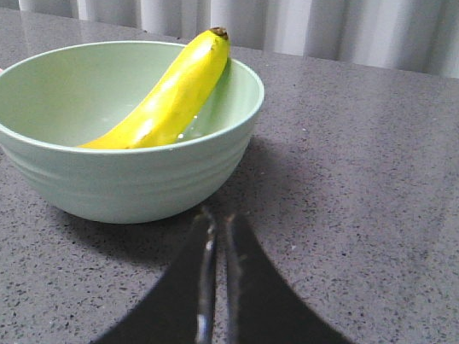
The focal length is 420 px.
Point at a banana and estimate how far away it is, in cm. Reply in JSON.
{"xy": [155, 124], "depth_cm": 33.5}
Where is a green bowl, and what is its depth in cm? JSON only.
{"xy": [62, 96], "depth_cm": 36.8}
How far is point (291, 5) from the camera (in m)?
0.659
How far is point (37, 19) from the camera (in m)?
0.800
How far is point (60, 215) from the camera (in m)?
0.318
